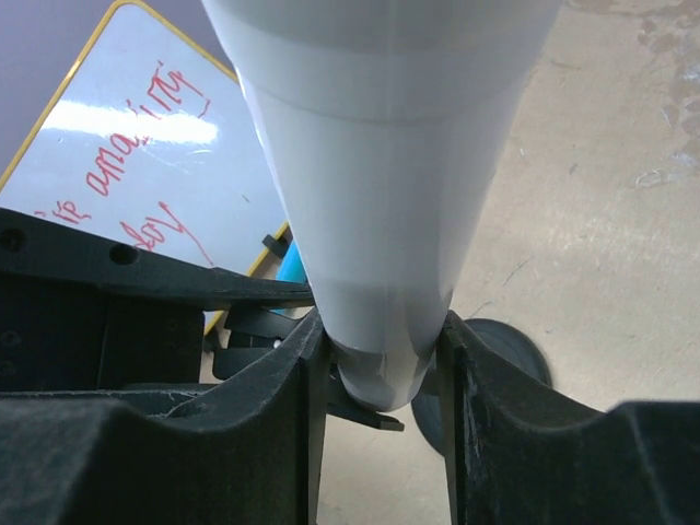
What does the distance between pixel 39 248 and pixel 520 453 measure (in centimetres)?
17.2

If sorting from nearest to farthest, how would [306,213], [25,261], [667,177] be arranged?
[306,213] < [25,261] < [667,177]

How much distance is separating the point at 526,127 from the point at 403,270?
0.390 metres

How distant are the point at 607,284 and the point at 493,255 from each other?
0.097 meters

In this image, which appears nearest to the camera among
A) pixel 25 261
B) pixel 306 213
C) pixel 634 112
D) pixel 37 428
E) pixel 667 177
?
pixel 37 428

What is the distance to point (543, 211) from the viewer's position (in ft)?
1.243

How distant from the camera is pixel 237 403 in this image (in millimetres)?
79

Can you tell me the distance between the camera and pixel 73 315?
0.187 meters

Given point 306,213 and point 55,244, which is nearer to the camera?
point 306,213

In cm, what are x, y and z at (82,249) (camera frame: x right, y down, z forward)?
(-9.5, -0.4, 17.7)

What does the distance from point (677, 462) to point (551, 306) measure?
0.341 m

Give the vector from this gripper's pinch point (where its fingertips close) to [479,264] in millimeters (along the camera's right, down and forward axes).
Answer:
(101, -16, 252)

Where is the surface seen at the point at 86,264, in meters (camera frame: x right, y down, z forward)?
(-0.093, 0.001, 0.176)

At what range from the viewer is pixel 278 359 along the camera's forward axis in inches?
4.02

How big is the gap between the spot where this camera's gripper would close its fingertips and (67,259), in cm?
11.4

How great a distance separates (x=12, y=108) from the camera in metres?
0.578

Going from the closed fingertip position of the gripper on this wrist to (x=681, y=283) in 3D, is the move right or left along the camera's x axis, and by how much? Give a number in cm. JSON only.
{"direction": "right", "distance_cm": 20.7}

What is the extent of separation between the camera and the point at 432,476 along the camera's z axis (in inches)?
14.18

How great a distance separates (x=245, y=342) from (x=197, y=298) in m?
0.032

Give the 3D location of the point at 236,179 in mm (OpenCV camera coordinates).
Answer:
(-127, -93, 553)

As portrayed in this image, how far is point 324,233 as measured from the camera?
0.076 metres

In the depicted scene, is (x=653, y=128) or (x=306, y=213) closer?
(x=306, y=213)

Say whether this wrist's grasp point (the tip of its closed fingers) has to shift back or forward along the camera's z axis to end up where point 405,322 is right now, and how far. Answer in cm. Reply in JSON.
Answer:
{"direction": "back", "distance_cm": 4.7}

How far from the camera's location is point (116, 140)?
0.541 metres

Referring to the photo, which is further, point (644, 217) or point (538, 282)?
point (538, 282)

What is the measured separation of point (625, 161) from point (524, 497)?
363 mm

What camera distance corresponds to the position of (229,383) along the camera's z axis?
3.49 inches
